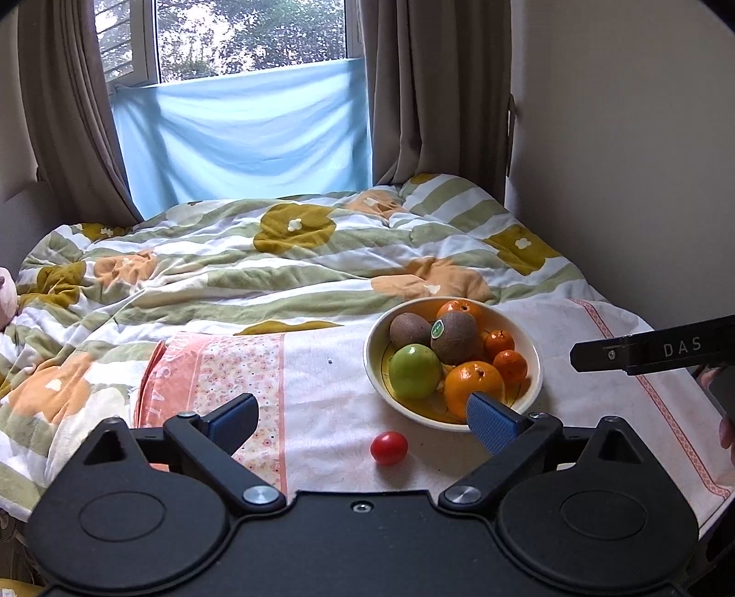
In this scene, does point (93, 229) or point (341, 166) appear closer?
point (93, 229)

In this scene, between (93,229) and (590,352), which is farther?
(93,229)

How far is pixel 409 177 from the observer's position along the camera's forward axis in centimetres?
130.4

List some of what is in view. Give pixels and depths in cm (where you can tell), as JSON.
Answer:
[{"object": "small red tomato", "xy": [388, 447], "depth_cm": 28.9}, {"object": "green apple", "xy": [414, 371], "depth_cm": 32.6}, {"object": "striped floral quilt", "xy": [276, 257], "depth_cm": 93.8}, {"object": "cream bowl", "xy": [535, 367], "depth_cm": 34.3}, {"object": "wall", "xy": [643, 161]}]

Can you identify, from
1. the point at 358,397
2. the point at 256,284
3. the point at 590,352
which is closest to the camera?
the point at 590,352

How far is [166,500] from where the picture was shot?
5.3 cm

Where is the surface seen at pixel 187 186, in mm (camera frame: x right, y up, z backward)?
(-817, 619, -1372)

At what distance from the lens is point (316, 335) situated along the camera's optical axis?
44.5cm

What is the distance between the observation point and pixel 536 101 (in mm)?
1030

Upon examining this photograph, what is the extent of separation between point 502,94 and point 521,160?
30.7 centimetres

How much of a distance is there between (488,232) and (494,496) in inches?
43.59

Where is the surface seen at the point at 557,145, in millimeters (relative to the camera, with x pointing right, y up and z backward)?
(727, 644, -1005)

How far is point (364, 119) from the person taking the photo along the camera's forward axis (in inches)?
53.41

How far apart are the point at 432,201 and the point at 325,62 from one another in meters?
0.793

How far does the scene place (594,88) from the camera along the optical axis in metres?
0.725

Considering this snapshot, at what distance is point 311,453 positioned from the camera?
309 millimetres

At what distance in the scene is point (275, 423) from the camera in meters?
0.337

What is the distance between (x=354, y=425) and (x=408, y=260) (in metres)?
0.630
